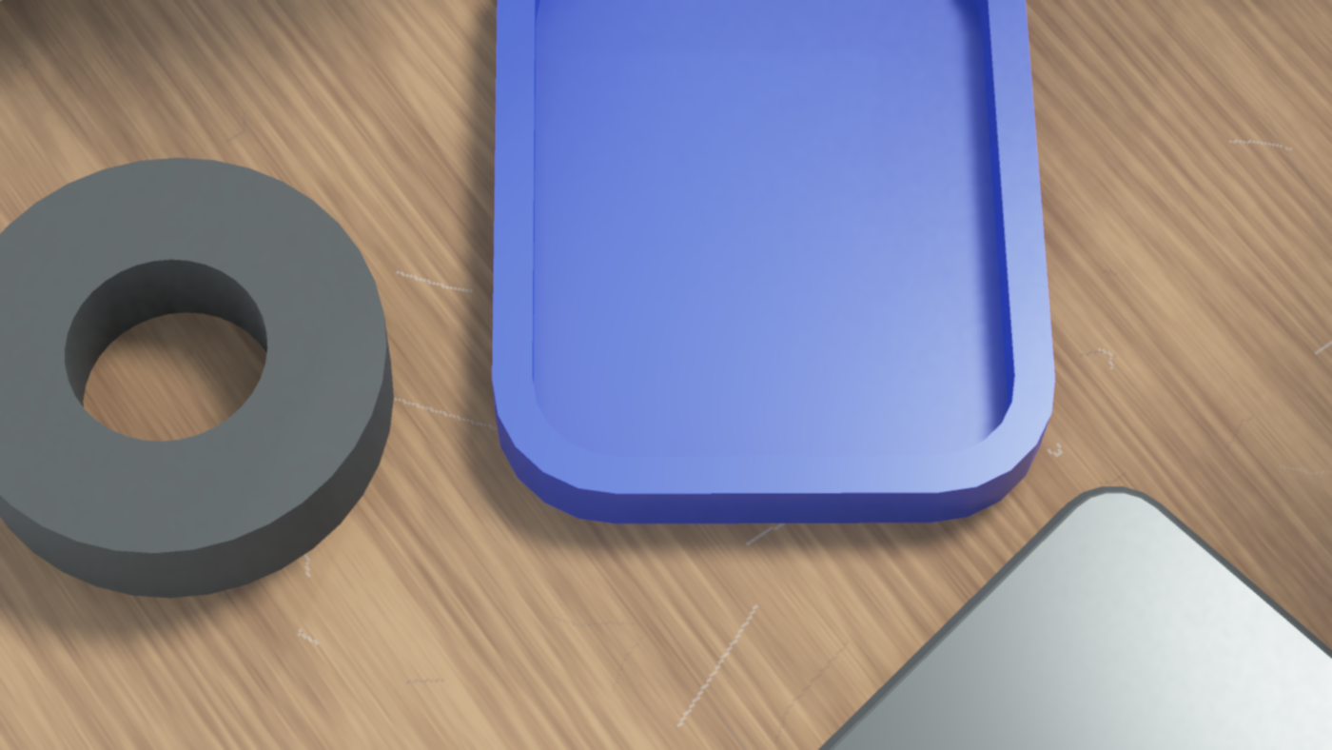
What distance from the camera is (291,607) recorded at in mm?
467

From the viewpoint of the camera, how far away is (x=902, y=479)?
465 mm

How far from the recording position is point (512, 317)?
476mm

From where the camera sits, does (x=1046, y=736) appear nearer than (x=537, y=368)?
Yes

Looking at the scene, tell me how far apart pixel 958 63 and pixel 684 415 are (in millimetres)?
83

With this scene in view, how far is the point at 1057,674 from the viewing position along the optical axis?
0.456 meters

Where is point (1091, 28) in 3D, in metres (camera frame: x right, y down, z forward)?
(0.075, -0.061, 0.517)

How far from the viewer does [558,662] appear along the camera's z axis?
464 millimetres

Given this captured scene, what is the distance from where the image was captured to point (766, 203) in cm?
49.7

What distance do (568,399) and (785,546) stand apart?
0.043 meters

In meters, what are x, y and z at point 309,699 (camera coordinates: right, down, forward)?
(-0.056, 0.051, 0.460)

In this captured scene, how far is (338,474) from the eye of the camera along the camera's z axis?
0.458 metres

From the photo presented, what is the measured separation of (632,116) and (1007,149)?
0.064 meters

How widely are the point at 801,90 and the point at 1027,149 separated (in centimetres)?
4.2

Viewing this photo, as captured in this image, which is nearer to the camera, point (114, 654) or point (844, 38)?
point (114, 654)

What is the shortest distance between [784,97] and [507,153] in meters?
0.051

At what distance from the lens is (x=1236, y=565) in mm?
473

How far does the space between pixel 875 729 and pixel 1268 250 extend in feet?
0.372

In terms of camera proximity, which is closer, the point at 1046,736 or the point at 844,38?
the point at 1046,736

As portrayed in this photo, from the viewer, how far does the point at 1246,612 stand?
46.1 centimetres

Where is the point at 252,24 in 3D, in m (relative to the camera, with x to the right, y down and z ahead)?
(-0.072, -0.061, 0.513)
